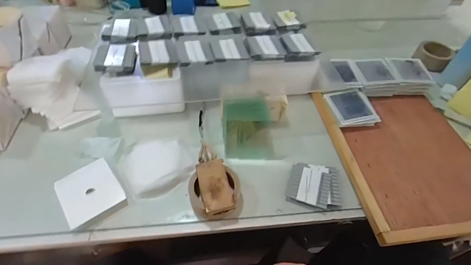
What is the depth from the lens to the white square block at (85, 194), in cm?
49.3
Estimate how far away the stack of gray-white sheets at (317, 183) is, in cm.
52.2
